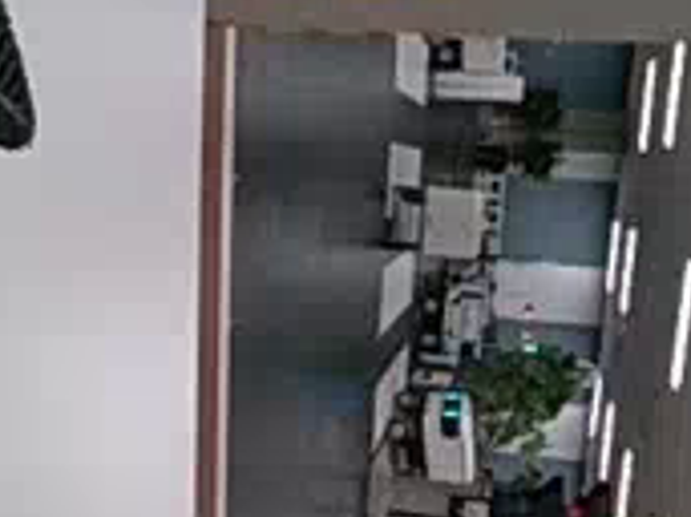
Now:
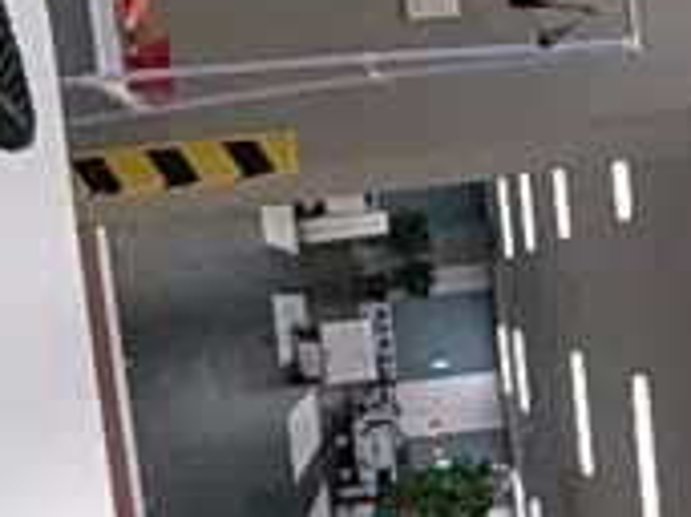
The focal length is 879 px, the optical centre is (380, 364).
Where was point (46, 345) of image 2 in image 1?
[155, 35]
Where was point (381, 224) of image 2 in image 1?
[516, 90]
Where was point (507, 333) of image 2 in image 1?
[621, 229]
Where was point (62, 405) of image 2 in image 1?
[163, 120]
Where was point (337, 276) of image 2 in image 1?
[459, 139]
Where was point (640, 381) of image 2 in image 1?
out of view
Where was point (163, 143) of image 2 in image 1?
out of view
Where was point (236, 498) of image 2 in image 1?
[319, 340]
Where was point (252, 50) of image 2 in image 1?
out of view
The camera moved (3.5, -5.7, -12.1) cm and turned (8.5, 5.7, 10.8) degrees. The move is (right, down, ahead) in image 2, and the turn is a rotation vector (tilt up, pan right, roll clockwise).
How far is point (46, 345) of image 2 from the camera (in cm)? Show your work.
Same point in image 1: (155, 35)
Lens distortion: small
With the camera's turn undone = (155, 35) rotated by (-8.5, -5.7, -10.8) degrees = (25, 223)
Shift in y = 223 - 345 = -122 px
Pixels from centre = 223 - 364 = -141 px
Depth = (focal length * move down - pixels from centre * move ahead) / shift = (879 * (-5.7) - (-141) * (-12.1)) / (-122) = (-5010.3 - 1706.1) / (-122) = -6716.4 / (-122) = 55.1 cm
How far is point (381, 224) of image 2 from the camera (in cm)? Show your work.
Same point in image 1: (516, 90)
Lens distortion: small
With the camera's turn undone = (516, 90) rotated by (-8.5, -5.7, -10.8) degrees = (385, 217)
Shift in y = 217 - 224 = -7 px, too small to triangulate
Depth by eye ≈ 805.7 cm
